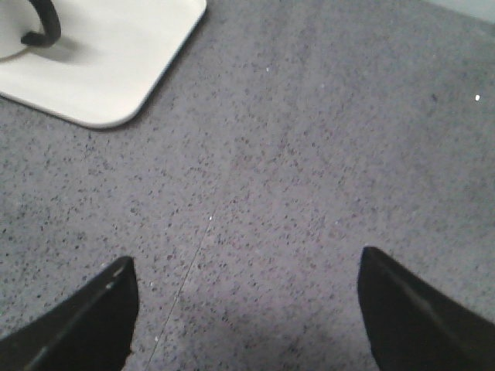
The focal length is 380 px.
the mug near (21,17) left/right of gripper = left
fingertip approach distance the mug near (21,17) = 24.9 centimeters
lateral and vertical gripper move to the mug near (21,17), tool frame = left: 18.8 centimeters, then up: 8.4 centimeters
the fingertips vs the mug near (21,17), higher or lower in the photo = lower
